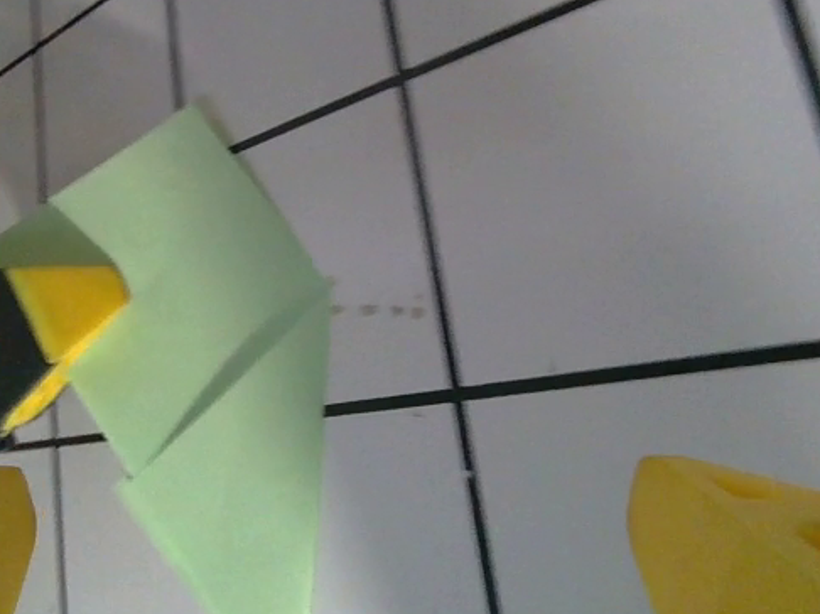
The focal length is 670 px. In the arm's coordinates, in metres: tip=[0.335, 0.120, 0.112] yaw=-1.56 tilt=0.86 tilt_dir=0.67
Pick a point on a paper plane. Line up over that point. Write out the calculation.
Paper plane: pixel (228, 397)
Spot straight below the gripper: (552, 435)
Offset right in the picture: about -0.107 m
Offset up in the picture: about 0.010 m
Picture right, in the arm's axes = (cos(yaw), sin(yaw)) = (cos(-1.56), sin(-1.56)) = (0.011, -1.000)
Picture up, in the arm's axes = (-sin(yaw), cos(yaw)) = (1.000, 0.011)
Move = offset right * picture right + offset up * picture up = -0.107 * (0.011, -1.000) + 0.010 * (1.000, 0.011) = (0.009, 0.107) m
New position = tip + move = (0.335, 0.120) + (0.009, 0.107) = (0.344, 0.227) m
Distance to move = sqrt(0.009^2 + 0.107^2) = 0.107 m
Already lined up (within 0.02 m)? 0.107 >= 0.02, so no
